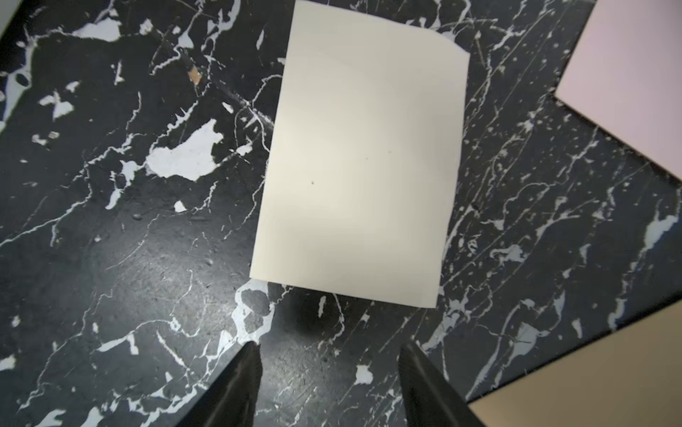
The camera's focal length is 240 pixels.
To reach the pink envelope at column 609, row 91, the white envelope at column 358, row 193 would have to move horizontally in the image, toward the right.
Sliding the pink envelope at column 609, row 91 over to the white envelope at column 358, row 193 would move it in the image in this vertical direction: down.
